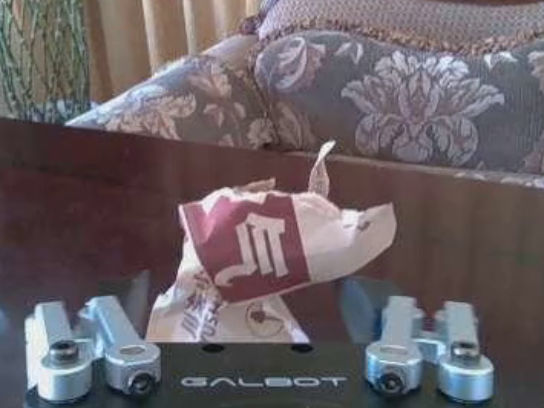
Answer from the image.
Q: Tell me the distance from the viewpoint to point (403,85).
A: 127.9 cm.
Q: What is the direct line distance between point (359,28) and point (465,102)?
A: 28.9 cm.
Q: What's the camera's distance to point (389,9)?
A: 142.2 cm.
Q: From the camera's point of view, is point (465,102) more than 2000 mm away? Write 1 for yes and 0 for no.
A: 0
